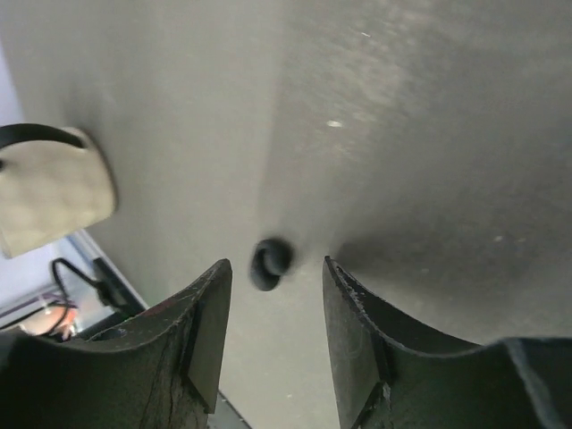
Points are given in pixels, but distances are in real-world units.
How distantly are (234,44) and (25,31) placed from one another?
0.880 feet

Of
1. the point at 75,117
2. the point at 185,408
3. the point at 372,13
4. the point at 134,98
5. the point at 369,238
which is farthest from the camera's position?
the point at 75,117

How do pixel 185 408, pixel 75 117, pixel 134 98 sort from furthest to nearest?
pixel 75 117 → pixel 134 98 → pixel 185 408

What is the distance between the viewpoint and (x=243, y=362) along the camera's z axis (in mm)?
259

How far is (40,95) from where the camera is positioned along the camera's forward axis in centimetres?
33.6

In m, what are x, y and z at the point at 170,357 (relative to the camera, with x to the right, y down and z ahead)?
(-0.021, 0.025, 0.063)

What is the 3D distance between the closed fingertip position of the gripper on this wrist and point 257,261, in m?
0.027

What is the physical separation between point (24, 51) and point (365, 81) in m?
0.352

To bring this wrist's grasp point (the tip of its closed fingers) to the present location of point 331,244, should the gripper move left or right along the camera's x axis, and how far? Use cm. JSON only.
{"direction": "right", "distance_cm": 2.3}

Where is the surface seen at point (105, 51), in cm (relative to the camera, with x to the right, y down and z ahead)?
(-11.1, -10.3, 21.4)

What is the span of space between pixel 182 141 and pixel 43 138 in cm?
11.6

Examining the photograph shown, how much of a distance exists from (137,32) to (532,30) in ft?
0.589

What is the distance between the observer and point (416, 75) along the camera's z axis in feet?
0.322

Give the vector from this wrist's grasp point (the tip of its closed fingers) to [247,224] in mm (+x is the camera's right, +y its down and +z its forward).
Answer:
(-17, -16, 35)

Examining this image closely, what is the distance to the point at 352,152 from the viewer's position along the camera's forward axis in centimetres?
12.3

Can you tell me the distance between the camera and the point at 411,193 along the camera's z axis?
0.114 m

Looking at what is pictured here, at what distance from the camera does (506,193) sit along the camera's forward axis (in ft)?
0.310

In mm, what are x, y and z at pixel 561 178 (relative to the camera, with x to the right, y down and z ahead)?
(68, -10, 85)

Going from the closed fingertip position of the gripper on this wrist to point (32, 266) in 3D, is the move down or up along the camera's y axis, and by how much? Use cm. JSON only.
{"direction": "down", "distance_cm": 6.8}

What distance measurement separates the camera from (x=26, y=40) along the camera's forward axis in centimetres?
30.4

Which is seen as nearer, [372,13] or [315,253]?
[372,13]

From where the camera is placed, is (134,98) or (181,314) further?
(134,98)

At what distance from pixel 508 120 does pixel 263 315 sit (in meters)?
0.164

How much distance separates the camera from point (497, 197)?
0.096 metres

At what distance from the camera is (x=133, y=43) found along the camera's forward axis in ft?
0.622

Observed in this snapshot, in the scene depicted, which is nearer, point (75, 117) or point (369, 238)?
point (369, 238)

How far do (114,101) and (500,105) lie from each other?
0.228 metres
